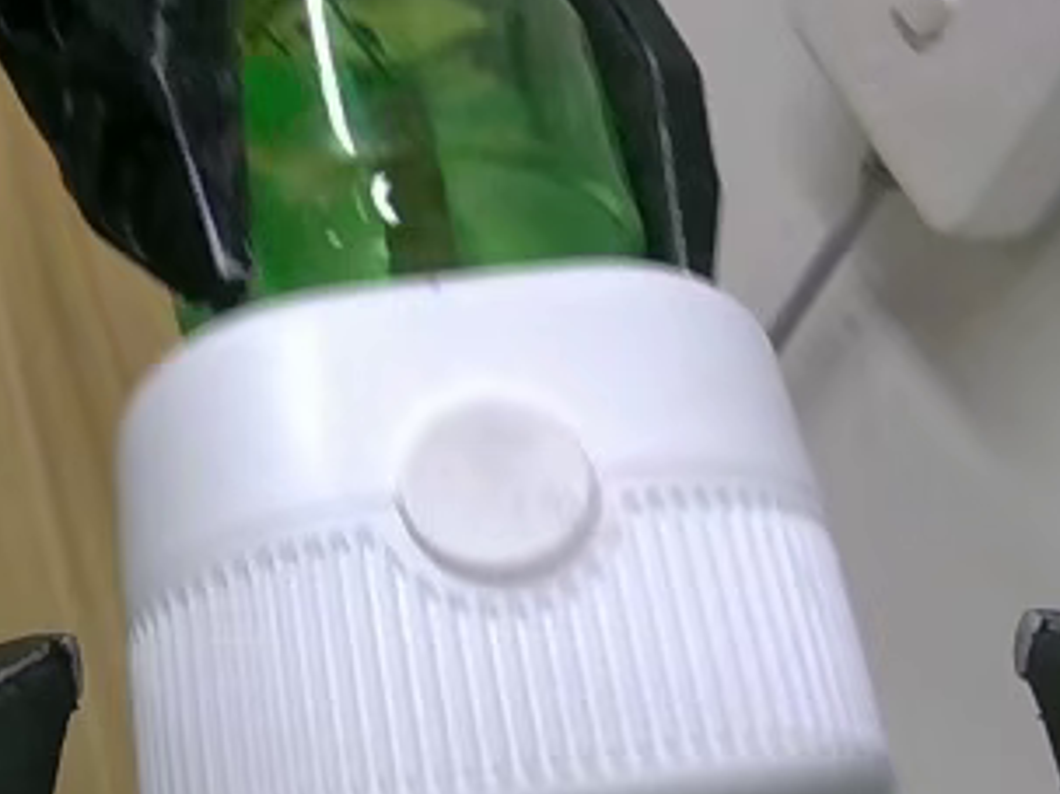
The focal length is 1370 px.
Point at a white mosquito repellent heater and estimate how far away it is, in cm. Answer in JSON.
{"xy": [498, 673], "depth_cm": 8.7}
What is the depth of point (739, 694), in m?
0.090
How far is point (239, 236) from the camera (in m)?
0.110
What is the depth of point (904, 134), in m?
0.282
